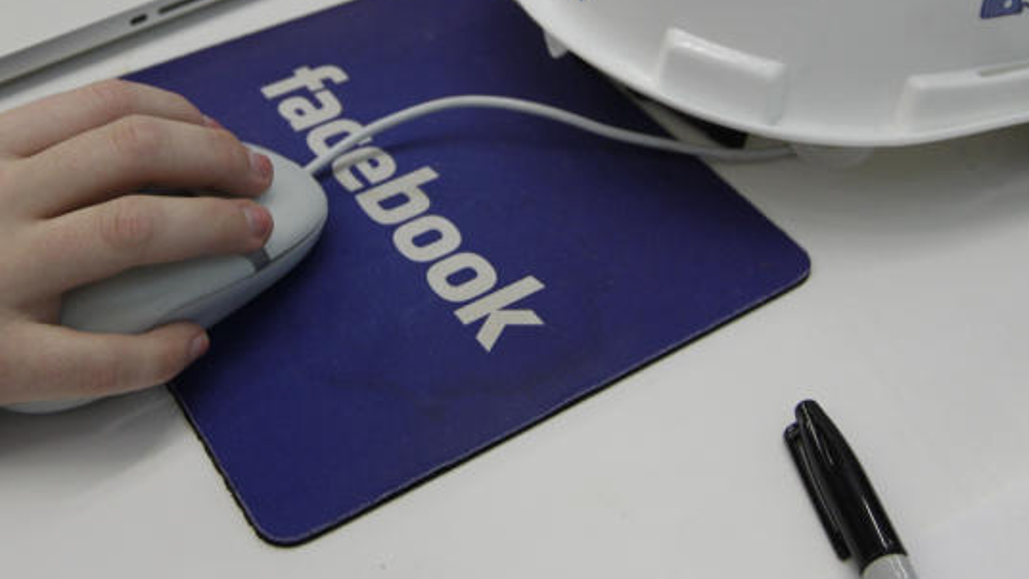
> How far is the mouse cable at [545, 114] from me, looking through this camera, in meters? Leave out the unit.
0.542
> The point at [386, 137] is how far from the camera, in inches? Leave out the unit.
21.5
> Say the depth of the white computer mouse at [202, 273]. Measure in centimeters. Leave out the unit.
46.2
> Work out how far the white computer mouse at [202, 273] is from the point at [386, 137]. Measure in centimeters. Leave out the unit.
10.6
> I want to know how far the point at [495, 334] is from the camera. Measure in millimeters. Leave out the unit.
477
